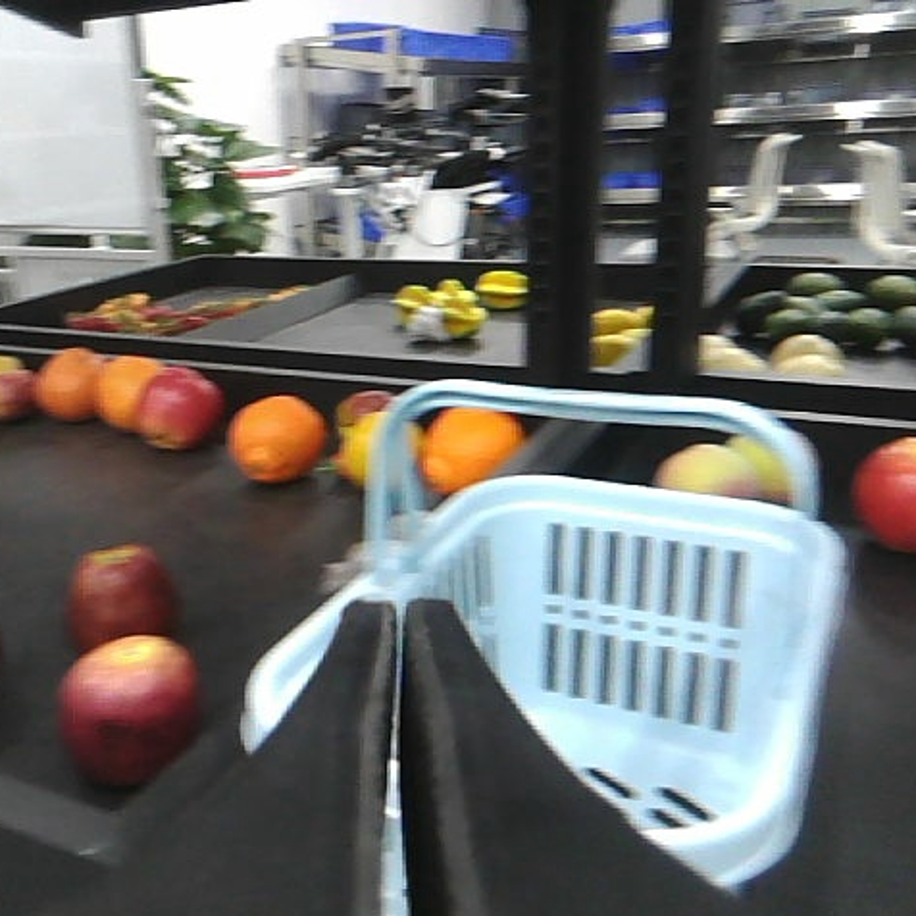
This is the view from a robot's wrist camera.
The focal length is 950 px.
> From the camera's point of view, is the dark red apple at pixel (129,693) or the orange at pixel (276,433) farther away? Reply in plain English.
It would be the orange.
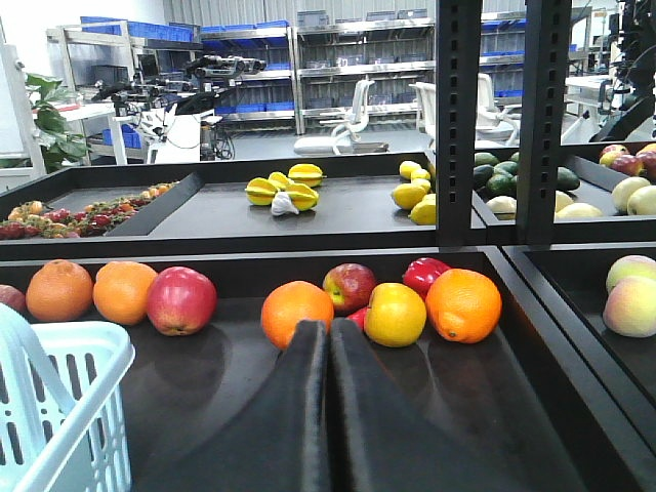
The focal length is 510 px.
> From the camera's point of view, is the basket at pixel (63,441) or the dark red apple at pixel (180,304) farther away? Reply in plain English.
It would be the dark red apple.
